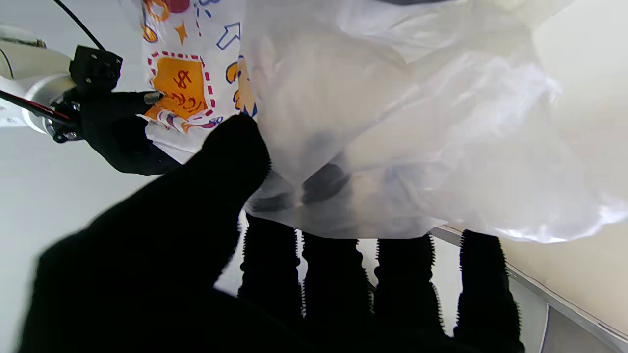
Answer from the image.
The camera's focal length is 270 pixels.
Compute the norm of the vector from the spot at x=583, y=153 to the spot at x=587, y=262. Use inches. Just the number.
6.0
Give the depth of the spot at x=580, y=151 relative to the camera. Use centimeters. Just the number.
35.1
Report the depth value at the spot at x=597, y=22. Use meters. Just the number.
0.317
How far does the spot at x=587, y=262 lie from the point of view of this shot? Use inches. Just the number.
14.3
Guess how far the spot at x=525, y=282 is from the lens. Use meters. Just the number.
0.433
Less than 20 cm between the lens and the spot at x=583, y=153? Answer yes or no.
No.
